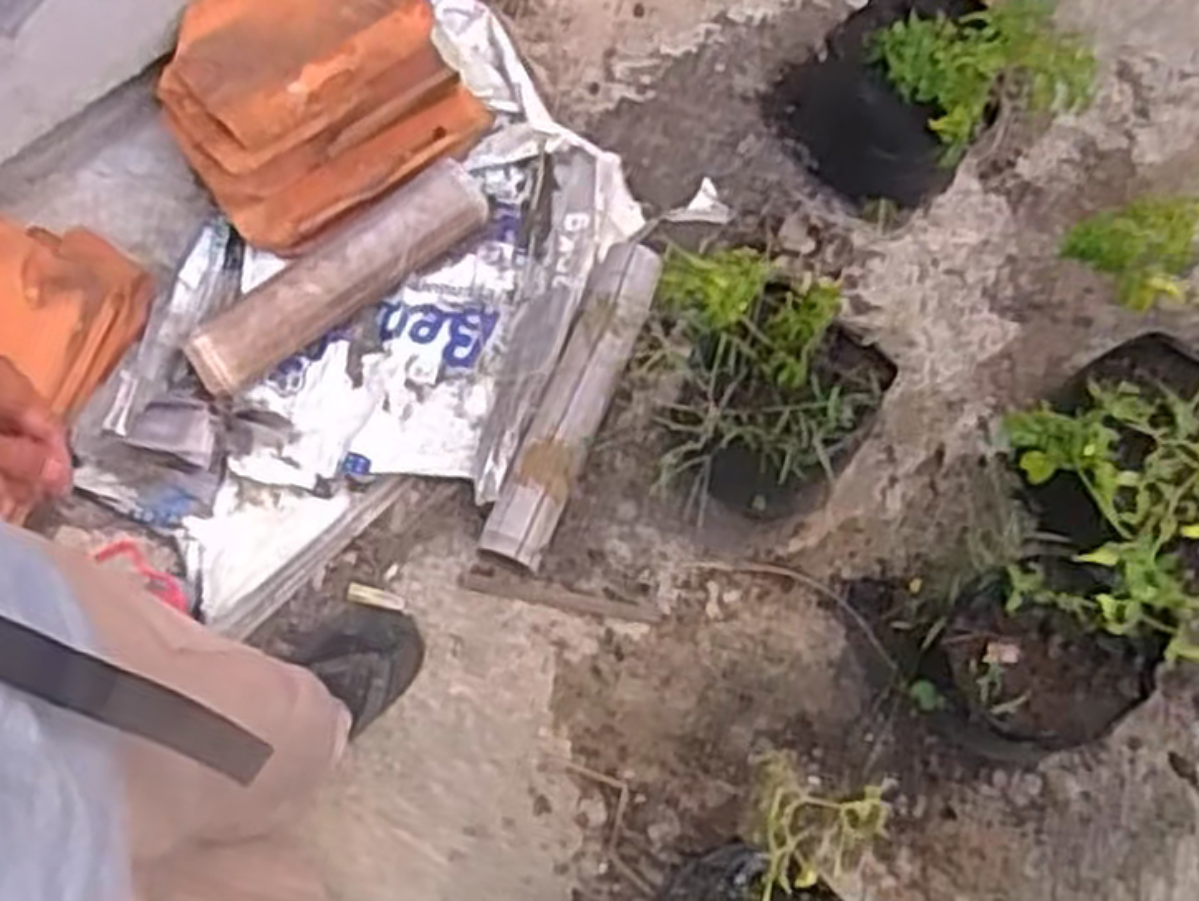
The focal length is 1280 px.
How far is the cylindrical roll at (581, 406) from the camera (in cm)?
140.3
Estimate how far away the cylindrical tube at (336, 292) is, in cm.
143.5
